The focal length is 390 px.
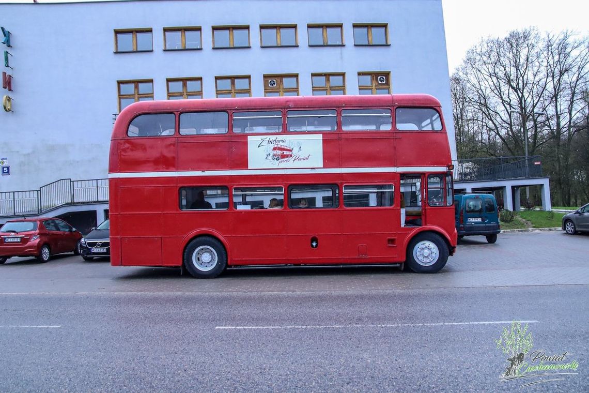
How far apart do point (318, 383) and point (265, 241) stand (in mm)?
6172

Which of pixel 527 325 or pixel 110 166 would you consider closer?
pixel 527 325

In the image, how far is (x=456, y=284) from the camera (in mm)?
8234

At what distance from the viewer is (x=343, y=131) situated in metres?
9.68

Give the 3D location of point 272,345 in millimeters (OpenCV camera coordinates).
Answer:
(-269, 1781, 4625)

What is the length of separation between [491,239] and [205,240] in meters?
12.2

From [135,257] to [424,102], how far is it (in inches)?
323

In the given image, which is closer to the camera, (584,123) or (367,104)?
(367,104)

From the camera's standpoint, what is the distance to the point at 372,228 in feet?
31.6

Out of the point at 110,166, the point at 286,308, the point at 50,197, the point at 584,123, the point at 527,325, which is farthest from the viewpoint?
the point at 584,123

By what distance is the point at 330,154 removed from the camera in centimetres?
966

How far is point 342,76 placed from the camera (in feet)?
75.3

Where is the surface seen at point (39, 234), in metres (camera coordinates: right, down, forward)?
(-9.20, 1.37, 13.97)

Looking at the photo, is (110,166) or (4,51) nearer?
(110,166)

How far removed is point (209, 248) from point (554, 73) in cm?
4164

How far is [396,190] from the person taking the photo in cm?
967

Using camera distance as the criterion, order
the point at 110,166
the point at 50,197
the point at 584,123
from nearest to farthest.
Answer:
the point at 110,166 → the point at 50,197 → the point at 584,123

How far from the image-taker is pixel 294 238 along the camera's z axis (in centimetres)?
963

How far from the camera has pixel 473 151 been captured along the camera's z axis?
4159cm

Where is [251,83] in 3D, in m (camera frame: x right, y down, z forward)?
(-2.51, -6.56, 22.50)

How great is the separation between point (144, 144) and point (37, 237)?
7.47 m

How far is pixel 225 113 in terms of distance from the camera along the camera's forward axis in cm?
972

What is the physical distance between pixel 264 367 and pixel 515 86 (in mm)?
43469
